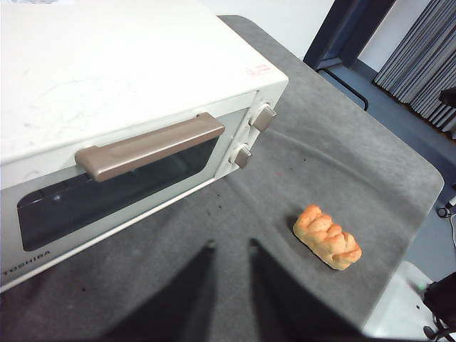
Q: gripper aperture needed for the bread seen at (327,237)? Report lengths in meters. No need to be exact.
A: 0.06 meters.
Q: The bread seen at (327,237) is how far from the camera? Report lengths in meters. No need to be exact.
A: 0.48 meters.
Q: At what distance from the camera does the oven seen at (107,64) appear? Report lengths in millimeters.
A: 292 millimeters.
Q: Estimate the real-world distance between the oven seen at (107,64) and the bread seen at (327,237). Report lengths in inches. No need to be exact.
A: 15 inches.
